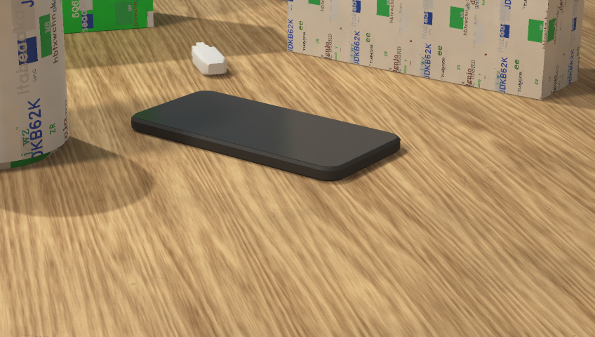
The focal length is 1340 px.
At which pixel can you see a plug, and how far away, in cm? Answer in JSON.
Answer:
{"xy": [208, 60], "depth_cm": 88.9}

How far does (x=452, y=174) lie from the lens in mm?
721

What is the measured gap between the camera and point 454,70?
877mm

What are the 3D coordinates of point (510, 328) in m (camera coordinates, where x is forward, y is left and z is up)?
(0.552, -0.088, -0.066)

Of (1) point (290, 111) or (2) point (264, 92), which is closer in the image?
(1) point (290, 111)

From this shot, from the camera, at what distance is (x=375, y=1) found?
897mm

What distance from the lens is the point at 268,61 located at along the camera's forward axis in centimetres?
92.8

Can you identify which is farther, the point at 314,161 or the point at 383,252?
the point at 314,161

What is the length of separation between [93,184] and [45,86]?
6.2cm

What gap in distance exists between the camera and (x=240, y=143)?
0.741 m

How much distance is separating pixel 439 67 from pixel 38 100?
287 mm

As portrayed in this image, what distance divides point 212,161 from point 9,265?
0.163 meters

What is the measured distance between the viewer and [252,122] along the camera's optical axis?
2.545 ft

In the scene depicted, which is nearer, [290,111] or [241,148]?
[241,148]

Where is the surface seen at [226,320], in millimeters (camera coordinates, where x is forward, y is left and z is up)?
(557, 30, -63)

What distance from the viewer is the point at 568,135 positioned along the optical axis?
784 mm

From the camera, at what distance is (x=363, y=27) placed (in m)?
0.909

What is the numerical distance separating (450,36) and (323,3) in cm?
10.0
